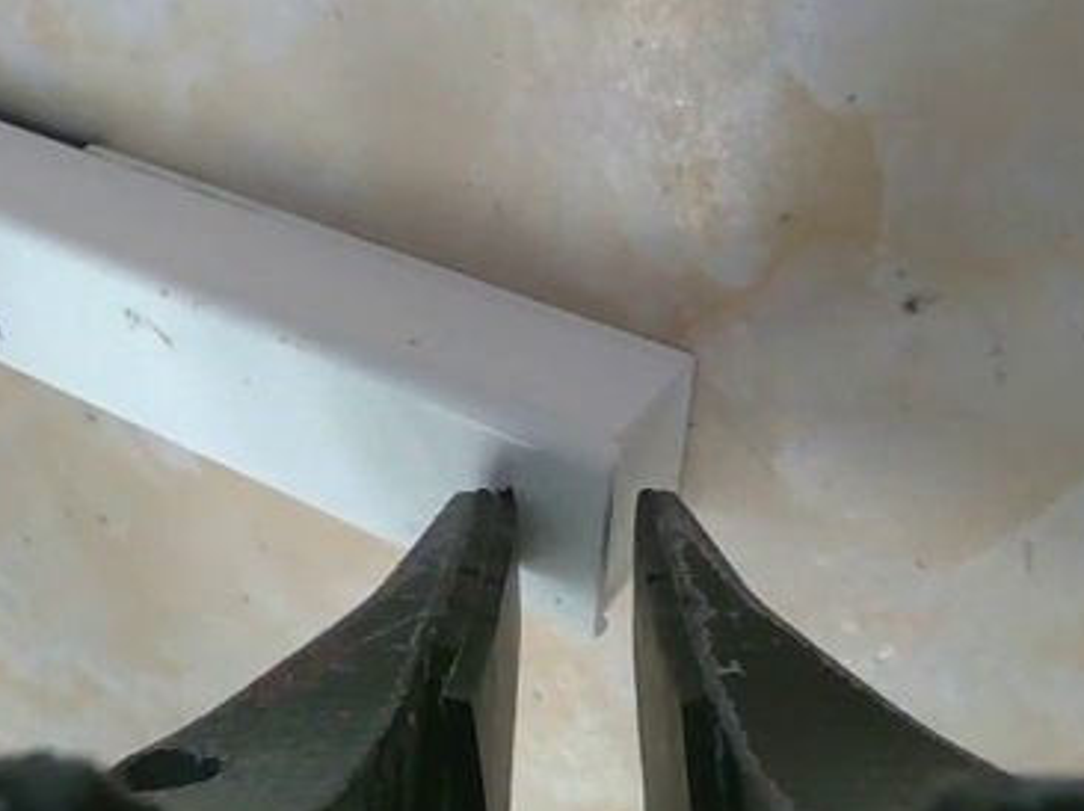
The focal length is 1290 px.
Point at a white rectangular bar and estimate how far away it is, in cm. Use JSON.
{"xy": [380, 386], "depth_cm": 15.1}
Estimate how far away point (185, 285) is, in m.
0.163
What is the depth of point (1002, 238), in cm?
13.2
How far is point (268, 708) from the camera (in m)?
0.083
